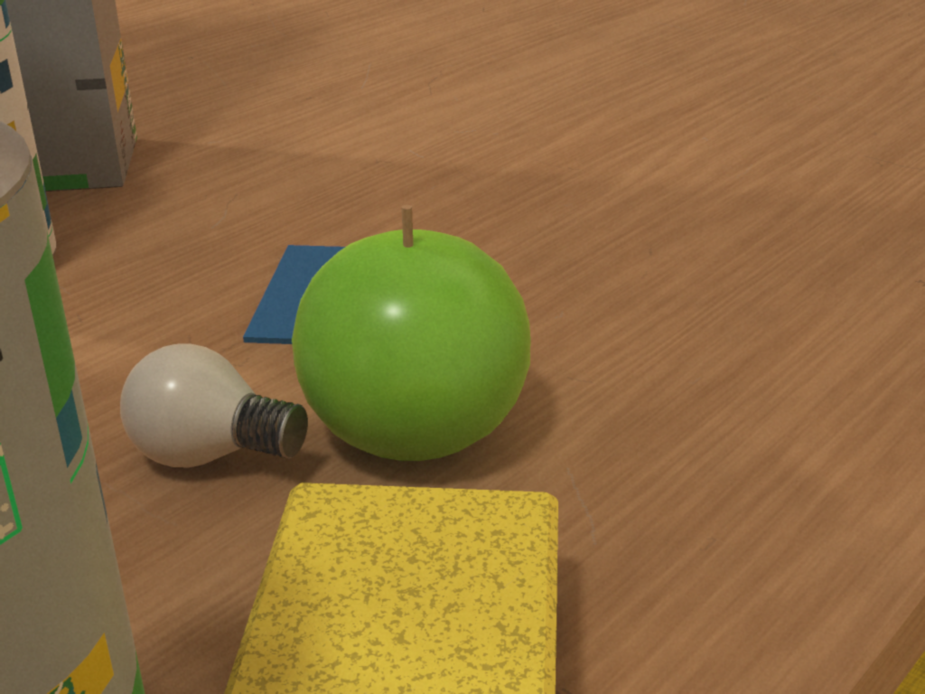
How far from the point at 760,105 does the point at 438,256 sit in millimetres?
296

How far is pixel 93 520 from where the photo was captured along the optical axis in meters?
0.164

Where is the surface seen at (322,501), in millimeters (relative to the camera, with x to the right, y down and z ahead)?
(-30, 33, 253)

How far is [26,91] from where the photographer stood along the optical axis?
1.446 feet

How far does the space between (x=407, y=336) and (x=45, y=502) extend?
0.132 meters

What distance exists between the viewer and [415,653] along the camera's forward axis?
215 mm

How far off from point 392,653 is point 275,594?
0.028 meters

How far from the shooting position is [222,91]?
1.838ft

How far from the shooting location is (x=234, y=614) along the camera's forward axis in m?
0.262

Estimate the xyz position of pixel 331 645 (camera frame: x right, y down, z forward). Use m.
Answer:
(-0.024, 0.054, 0.217)

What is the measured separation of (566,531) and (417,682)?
0.274 feet

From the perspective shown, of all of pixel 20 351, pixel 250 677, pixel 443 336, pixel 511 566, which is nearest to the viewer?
pixel 20 351

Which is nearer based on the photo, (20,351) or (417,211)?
(20,351)

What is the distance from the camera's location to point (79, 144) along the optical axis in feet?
1.488

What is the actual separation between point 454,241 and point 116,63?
0.777 feet

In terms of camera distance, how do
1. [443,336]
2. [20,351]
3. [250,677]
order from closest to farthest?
[20,351]
[250,677]
[443,336]

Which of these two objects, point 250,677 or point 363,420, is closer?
point 250,677

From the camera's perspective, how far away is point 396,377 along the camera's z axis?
277mm

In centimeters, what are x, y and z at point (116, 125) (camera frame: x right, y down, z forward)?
(-13.3, -8.5, 46.0)

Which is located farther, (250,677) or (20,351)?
(250,677)

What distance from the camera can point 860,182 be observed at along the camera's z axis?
460 mm

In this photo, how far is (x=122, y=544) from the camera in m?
0.283

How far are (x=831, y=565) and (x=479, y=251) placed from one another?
0.112m
